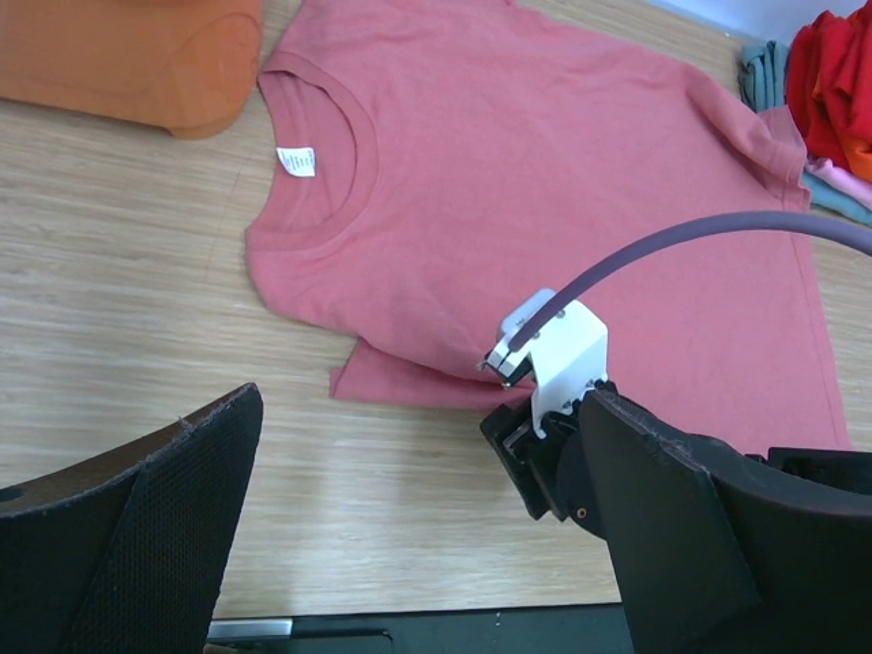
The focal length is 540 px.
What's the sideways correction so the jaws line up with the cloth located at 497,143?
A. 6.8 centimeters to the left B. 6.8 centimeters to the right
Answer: B
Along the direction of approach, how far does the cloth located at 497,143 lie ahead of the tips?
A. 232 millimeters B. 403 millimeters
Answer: B
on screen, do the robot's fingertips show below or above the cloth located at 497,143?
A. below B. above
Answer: A
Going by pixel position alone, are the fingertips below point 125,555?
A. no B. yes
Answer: A
